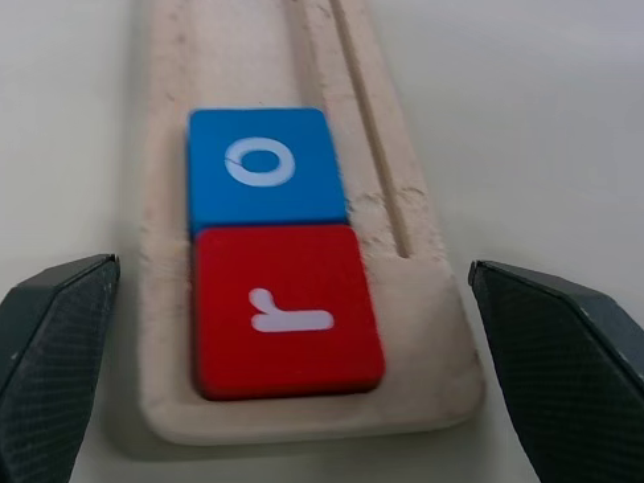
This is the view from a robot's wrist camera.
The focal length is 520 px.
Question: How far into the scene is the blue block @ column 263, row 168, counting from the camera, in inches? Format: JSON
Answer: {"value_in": 4}

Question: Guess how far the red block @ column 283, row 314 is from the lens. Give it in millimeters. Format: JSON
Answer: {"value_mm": 87}

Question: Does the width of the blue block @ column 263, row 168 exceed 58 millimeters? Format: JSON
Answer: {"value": false}

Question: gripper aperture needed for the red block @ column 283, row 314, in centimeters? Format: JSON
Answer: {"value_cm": 3}

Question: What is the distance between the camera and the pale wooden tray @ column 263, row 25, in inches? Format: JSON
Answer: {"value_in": 6}

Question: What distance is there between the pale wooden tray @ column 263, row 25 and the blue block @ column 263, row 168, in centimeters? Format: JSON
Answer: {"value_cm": 7}

